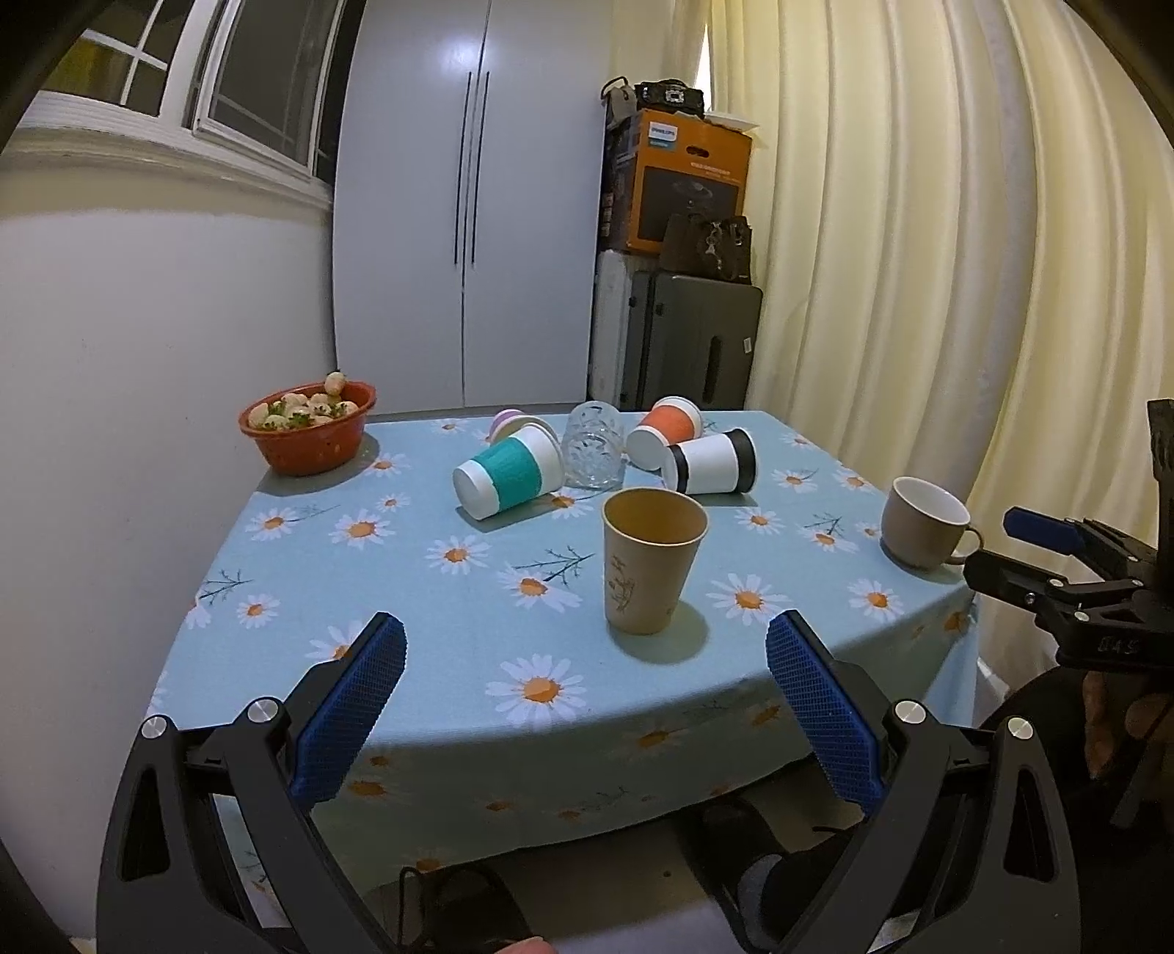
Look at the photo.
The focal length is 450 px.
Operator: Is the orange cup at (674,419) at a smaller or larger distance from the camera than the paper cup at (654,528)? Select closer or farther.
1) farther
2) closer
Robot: 1
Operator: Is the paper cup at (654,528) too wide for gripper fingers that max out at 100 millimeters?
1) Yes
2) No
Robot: 2
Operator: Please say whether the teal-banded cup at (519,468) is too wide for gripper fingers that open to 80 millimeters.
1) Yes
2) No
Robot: 2
